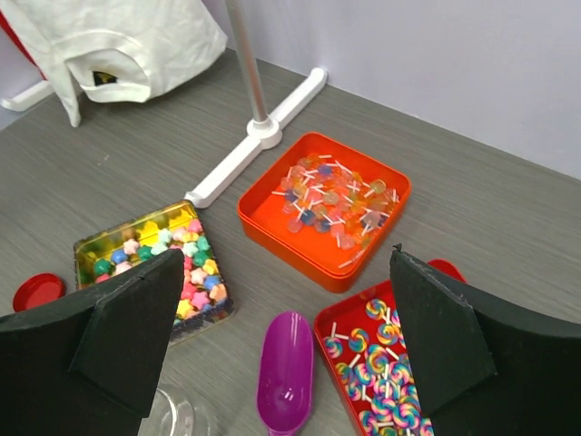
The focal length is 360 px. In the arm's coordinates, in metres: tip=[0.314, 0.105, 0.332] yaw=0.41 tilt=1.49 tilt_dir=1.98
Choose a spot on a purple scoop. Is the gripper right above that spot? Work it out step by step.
Purple scoop: at (285, 376)
Going straight down, the gripper lands at: (301, 387)
Error right in the image ≈ -0.018 m
Error up in the image ≈ 0.012 m
Image right, in the arm's axes = (cos(yaw), sin(yaw)) = (cos(0.41), sin(0.41)) = (0.917, 0.399)
Image up, in the arm's axes = (-sin(yaw), cos(yaw)) = (-0.399, 0.917)
Move = error right × image right + error up × image up = -0.018 × (0.917, 0.399) + 0.012 × (-0.399, 0.917) = (-0.021, 0.004) m
New position = tip + move = (0.314, 0.105) + (-0.021, 0.004) = (0.293, 0.109) m
Length of the move = √((-0.021)² + 0.004²) = 0.021 m
Lined up (within 0.02 m)? 0.021 ≥ 0.02, so no
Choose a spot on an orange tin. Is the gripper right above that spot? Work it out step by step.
Orange tin: at (315, 263)
Going straight down, the gripper lands at: (301, 387)
Error right in the image ≈ 0.019 m
Error up in the image ≈ 0.132 m
Image right, in the arm's axes = (cos(yaw), sin(yaw)) = (cos(0.41), sin(0.41)) = (0.917, 0.399)
Image up, in the arm's axes = (-sin(yaw), cos(yaw)) = (-0.399, 0.917)
Move = error right × image right + error up × image up = 0.019 × (0.917, 0.399) + 0.132 × (-0.399, 0.917) = (-0.035, 0.129) m
New position = tip + move = (0.314, 0.105) + (-0.035, 0.129) = (0.279, 0.234) m
Length of the move = √((-0.035)² + 0.129²) = 0.134 m
Lined up (within 0.02 m)? 0.134 ≥ 0.02, so no
